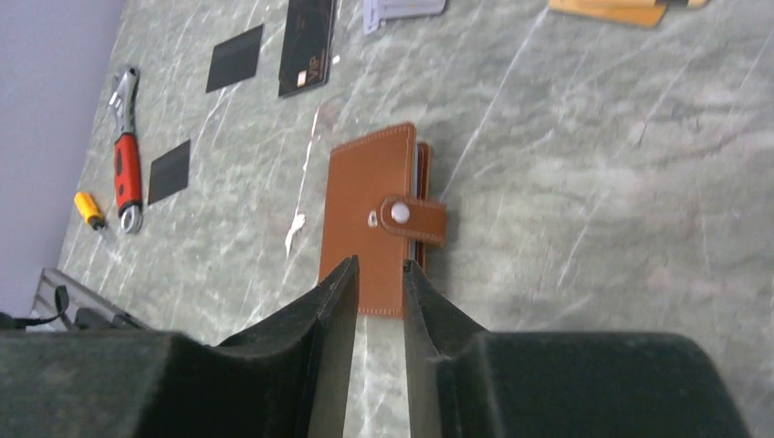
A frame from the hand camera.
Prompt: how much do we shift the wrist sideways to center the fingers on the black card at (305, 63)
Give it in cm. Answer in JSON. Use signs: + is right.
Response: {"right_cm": -6.6}

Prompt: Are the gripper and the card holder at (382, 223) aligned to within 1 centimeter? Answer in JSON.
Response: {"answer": false}

